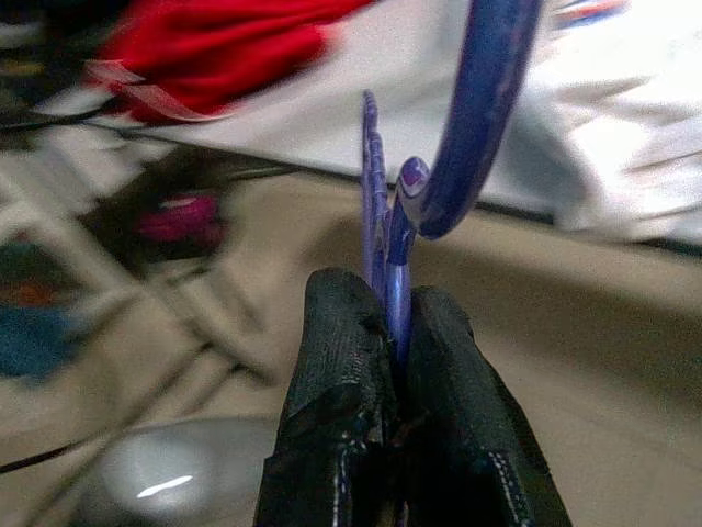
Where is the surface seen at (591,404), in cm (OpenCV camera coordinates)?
(44.9, 26.4, 84.0)

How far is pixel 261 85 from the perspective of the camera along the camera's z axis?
521 mm

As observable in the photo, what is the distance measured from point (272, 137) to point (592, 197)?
0.285m

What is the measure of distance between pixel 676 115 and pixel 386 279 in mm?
238

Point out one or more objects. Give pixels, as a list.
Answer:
- purple hanger (483,110)

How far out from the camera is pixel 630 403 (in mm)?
831

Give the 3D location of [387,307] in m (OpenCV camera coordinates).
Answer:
(0.006, 0.008, 0.082)

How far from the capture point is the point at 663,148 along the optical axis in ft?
0.781

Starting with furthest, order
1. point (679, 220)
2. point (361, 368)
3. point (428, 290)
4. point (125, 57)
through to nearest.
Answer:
point (125, 57) → point (679, 220) → point (428, 290) → point (361, 368)

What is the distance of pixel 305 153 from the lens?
1.222 ft

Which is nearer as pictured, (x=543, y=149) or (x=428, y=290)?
(x=428, y=290)

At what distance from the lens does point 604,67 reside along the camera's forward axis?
0.262 metres

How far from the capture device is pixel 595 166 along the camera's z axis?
0.240 metres

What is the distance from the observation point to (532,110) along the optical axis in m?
0.267

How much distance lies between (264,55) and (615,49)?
369 mm

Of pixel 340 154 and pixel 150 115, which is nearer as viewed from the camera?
pixel 340 154

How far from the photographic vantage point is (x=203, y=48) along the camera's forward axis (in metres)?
0.510

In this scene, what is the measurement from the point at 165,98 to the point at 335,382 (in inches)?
20.97
